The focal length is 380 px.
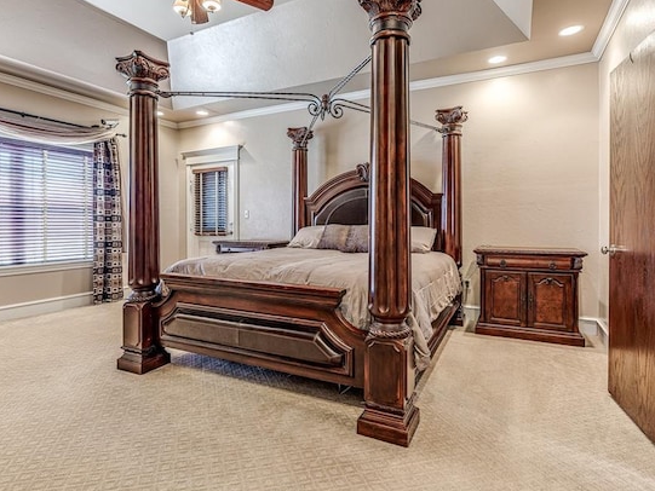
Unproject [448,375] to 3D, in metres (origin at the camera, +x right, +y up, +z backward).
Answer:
(0.86, -0.92, -2.75)

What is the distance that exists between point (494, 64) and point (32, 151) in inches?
212

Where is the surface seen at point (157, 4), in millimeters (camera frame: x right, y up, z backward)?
(-1707, 2433, -3723)

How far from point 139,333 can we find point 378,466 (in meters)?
1.93

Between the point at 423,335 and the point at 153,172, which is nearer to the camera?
the point at 423,335

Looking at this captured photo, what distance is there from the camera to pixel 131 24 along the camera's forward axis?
4.13m

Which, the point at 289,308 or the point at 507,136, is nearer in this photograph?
the point at 289,308

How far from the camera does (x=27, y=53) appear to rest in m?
3.76

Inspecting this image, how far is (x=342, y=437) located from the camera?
6.42 ft

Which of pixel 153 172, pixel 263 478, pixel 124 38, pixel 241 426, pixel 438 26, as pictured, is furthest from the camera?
pixel 124 38

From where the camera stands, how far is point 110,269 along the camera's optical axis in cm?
516

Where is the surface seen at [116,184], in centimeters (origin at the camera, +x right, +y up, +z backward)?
(-289, 84, -518)

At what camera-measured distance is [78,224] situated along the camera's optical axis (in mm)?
5054

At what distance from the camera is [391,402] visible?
76.3 inches

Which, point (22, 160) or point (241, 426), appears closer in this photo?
point (241, 426)

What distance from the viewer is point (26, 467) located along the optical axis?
1721 millimetres

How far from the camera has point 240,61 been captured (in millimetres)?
4475

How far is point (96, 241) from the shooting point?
501cm

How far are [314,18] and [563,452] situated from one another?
394cm

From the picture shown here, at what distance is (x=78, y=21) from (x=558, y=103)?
197 inches

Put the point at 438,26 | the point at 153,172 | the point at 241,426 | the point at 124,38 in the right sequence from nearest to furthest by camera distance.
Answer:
the point at 241,426 → the point at 153,172 → the point at 438,26 → the point at 124,38

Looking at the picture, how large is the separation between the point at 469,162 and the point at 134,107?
3368 millimetres

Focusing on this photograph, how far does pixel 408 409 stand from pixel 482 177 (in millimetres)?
3031
